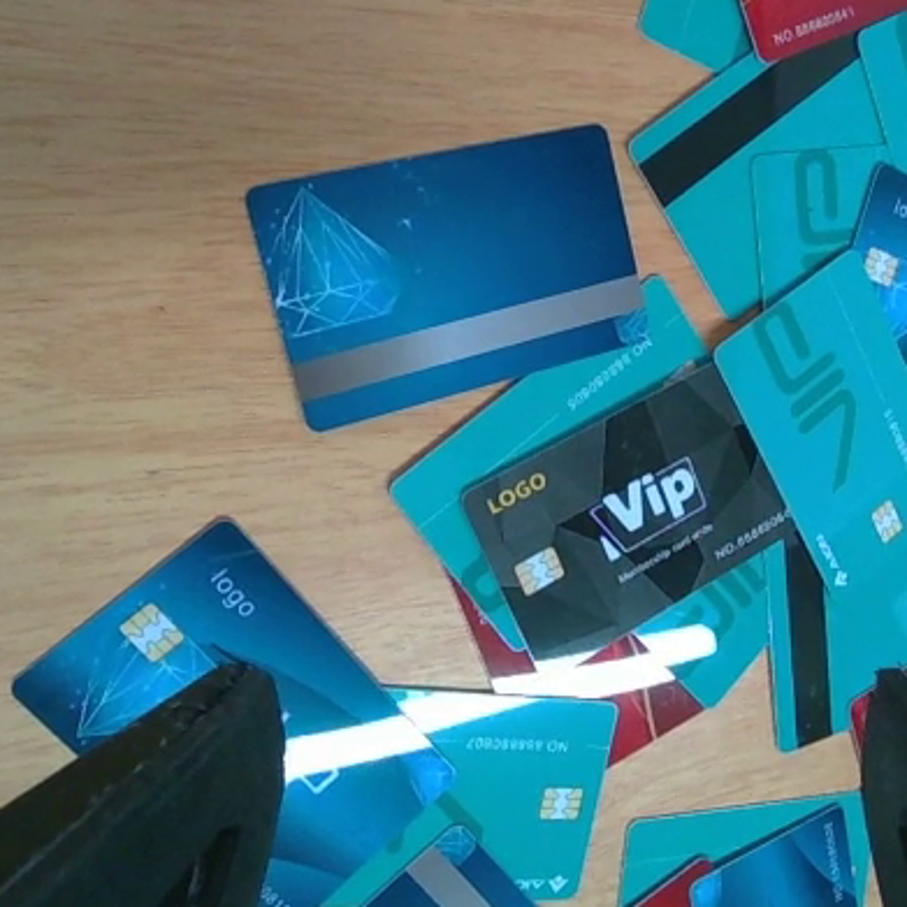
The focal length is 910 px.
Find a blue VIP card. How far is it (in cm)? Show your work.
Position in the image: (430, 274)
Edges: (276, 312), (625, 224)
Size in the image = √((625 − 276)² + (312 − 224)²) = 360 px
Physical size ≈ 8.4 cm
Depth = focal length × physical size / size in the image = 910 × 8.4 / 360 = 21.2 cm
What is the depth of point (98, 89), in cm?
17.6
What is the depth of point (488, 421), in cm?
21.3
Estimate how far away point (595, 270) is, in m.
0.219
